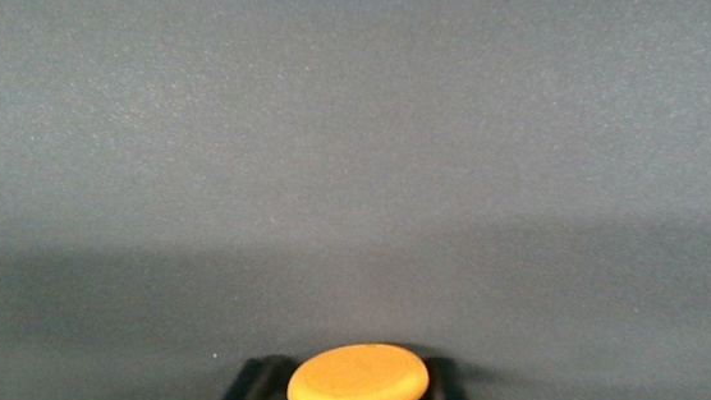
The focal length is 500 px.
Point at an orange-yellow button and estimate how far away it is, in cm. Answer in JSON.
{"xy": [357, 390], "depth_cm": 12.9}
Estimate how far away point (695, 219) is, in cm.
14.7
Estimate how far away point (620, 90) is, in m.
0.145
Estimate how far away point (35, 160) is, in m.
0.157
